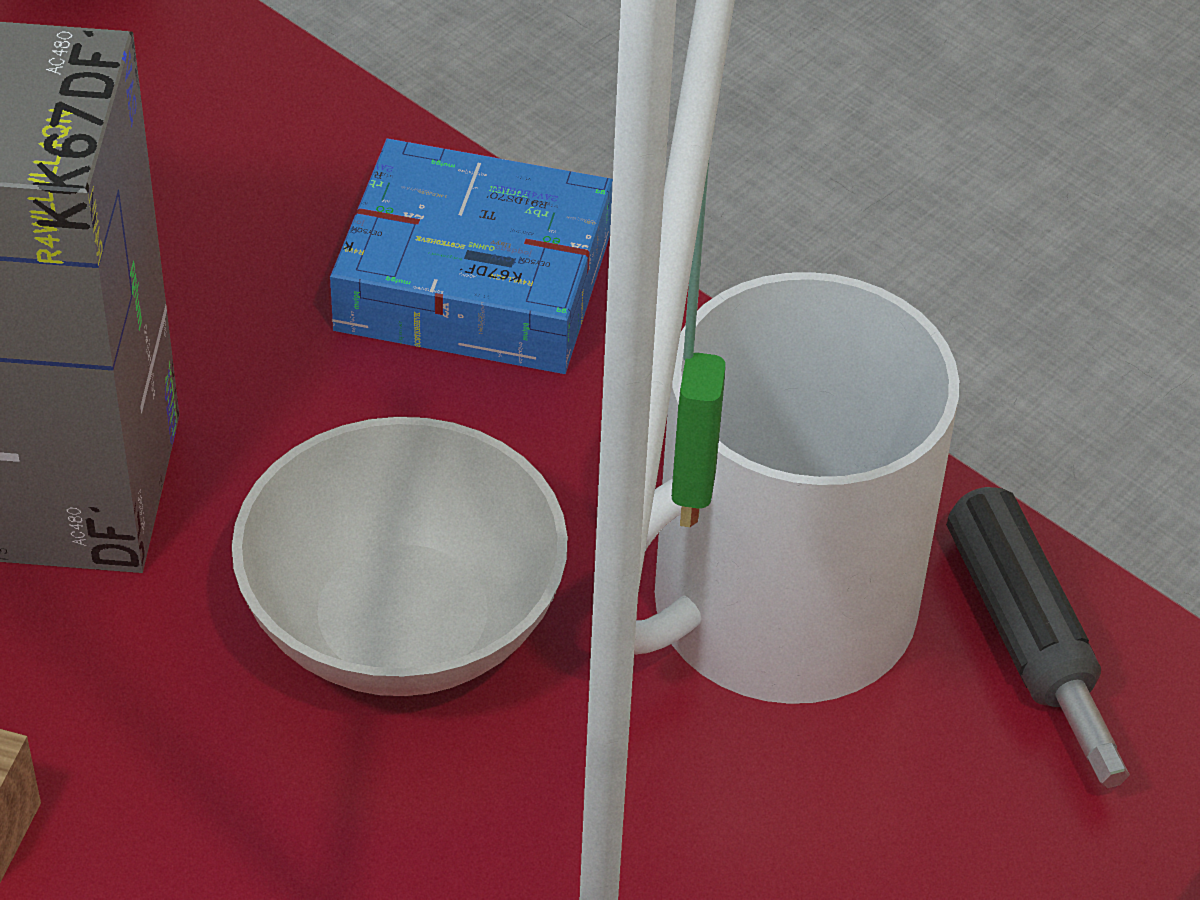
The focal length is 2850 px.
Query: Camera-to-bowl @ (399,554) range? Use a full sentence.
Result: Judging by eye, the bowl @ (399,554) is 896 millimeters from the camera.
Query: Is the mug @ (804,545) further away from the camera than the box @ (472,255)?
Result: no
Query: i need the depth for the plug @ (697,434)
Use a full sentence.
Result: In this image, the depth of the plug @ (697,434) is roughly 709 millimeters.
